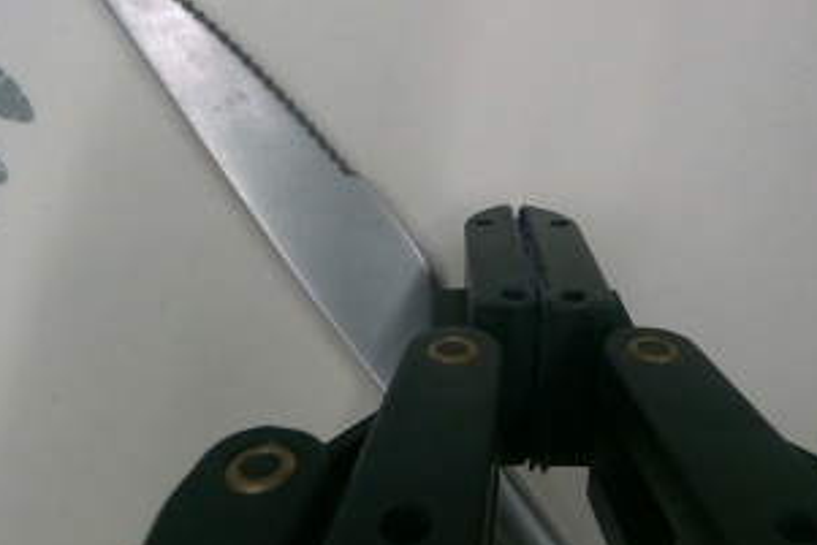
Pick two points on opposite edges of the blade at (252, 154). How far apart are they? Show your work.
True size ≈ 1.8 cm
Edges: (225, 175), (301, 117)
Apparent size = √((301 − 225)² + (175 − 117)²) = 96 px
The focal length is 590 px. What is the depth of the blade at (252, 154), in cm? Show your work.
Depth = focal length × true size / apparent size = 590 × 1.8 / 96 = 11.1 cm
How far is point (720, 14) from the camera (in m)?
0.126
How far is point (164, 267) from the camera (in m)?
0.110
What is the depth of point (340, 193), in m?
0.105
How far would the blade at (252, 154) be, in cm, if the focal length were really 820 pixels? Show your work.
Depth = focal length × true size / apparent size = 820 × 1.8 / 96 = 15.4 cm
